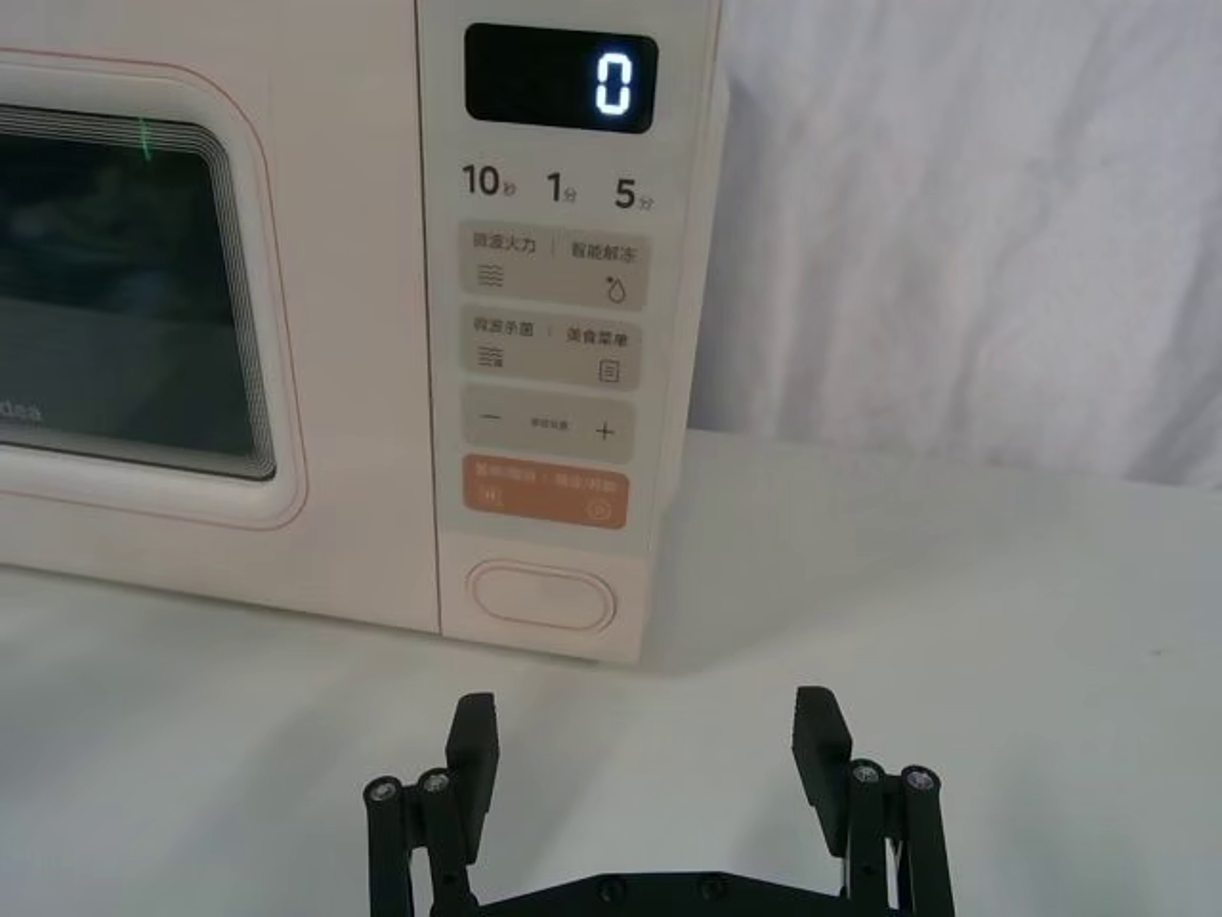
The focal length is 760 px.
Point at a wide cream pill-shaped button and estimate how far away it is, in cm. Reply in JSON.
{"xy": [545, 595], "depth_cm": 28.2}
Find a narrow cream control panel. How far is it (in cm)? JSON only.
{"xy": [558, 325], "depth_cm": 23.2}
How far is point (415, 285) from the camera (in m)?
0.234
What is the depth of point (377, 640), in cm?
31.2
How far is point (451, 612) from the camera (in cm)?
29.4
